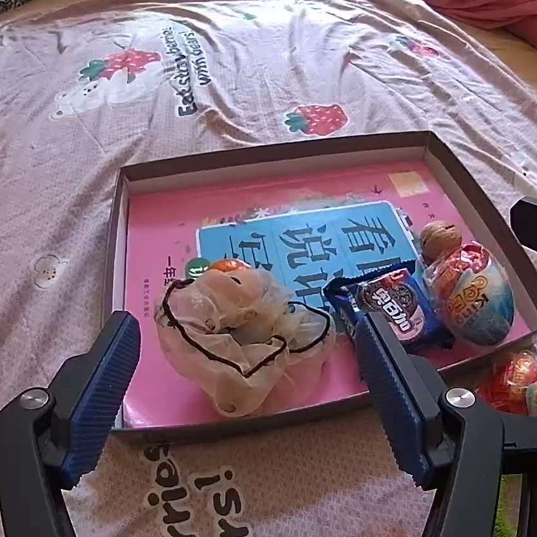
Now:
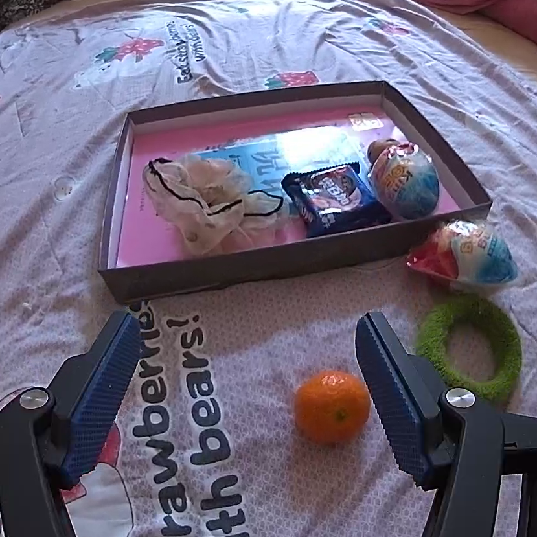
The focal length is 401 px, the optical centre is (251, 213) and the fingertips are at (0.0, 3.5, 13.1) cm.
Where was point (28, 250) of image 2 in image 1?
[9, 359]
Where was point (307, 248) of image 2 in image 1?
[362, 398]
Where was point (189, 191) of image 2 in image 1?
[218, 341]
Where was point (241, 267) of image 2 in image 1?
[283, 424]
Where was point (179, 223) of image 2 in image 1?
[207, 388]
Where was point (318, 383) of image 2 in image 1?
out of view
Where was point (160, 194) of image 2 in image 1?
[182, 349]
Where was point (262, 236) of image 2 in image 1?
[305, 371]
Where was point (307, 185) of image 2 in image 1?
[359, 301]
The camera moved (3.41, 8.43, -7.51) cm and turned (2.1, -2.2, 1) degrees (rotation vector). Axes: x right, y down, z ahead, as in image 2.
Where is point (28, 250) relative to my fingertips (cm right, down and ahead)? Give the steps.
In image 1: (9, 359)
Lens distortion: too large to triangulate
Depth ≈ 30.9 cm
Right of the camera ≈ -19.4 cm
Down from the camera ≈ 3.2 cm
From the fingertips = (right, down, depth) - fingertips = (-19.4, 3.2, 30.9) - (0.0, 3.5, 13.1) = (-19.4, -0.3, 17.8) cm
If I closed now, would that point be between the fingertips? no
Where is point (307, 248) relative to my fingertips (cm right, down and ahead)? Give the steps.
In image 1: (362, 398)
Lens distortion: too large to triangulate
Depth ≈ 26.6 cm
Right of the camera = (x - centre x) × depth / focal length = (307 - 251) × 26.6 / 401 = 3.7 cm
Down from the camera = (y - centre y) × depth / focal length = (248 - 213) × 26.6 / 401 = 2.3 cm
From the fingertips = (right, down, depth) - fingertips = (3.7, 2.3, 26.6) - (0.0, 3.5, 13.1) = (3.7, -1.2, 13.5) cm
If I closed now, would that point be between the fingertips? no
